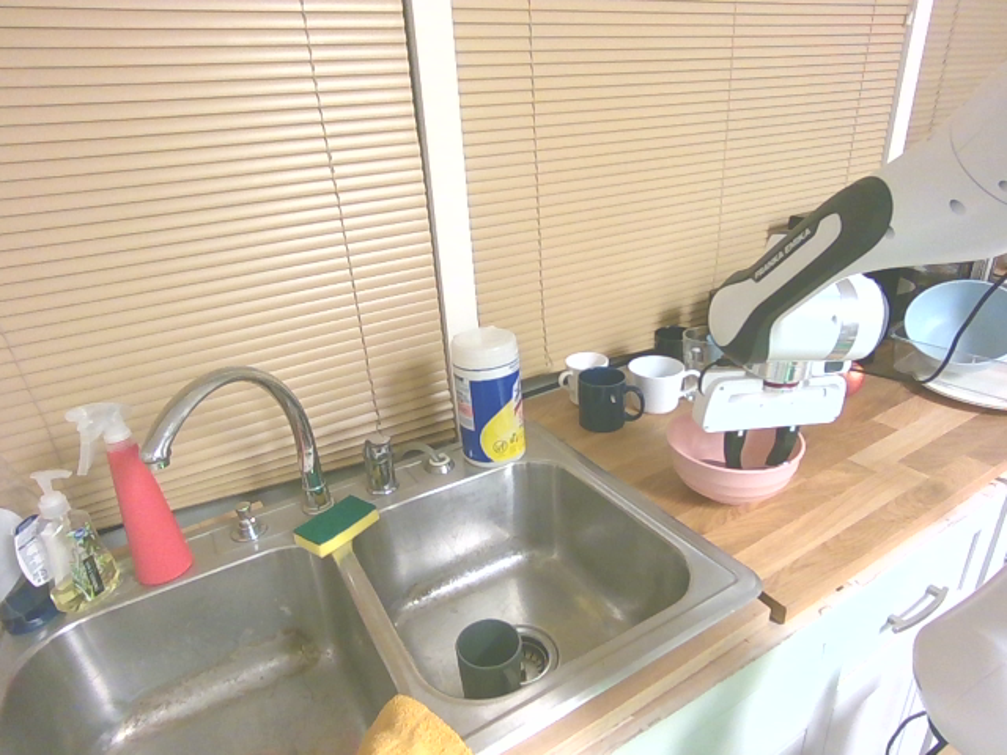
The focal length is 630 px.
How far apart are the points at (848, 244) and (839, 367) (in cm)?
32.0
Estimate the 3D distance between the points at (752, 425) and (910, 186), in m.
0.396
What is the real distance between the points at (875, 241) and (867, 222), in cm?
1.6
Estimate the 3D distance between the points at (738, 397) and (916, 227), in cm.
34.8
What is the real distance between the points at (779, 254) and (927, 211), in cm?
13.3
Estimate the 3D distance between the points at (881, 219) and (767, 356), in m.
0.197
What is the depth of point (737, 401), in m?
0.796
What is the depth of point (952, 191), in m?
0.449
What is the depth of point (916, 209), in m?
0.471
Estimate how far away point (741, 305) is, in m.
0.636
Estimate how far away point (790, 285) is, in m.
0.570
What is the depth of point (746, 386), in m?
0.785
